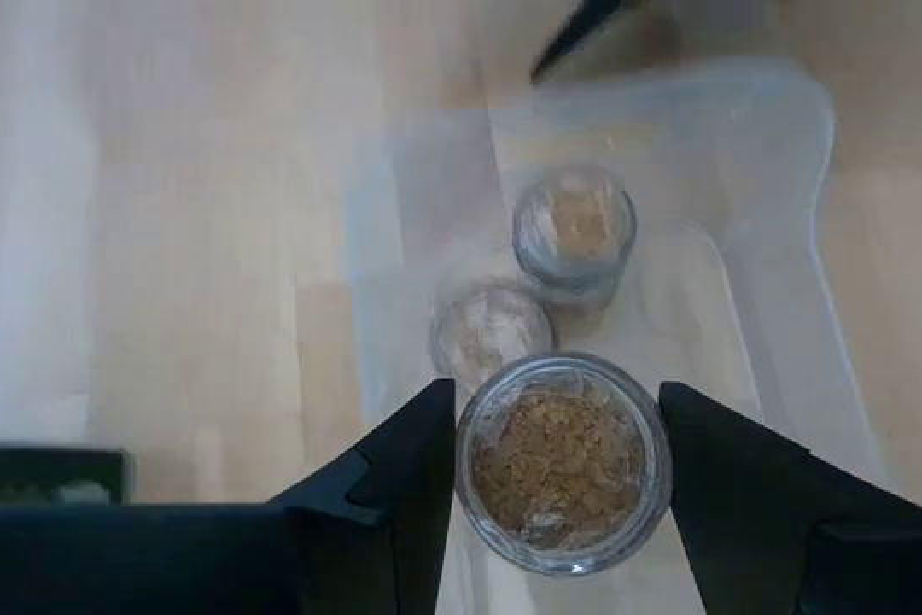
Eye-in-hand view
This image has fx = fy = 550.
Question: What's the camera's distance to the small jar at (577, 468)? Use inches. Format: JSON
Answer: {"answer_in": 3.4}

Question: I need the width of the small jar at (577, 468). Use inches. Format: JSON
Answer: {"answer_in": 1.3}

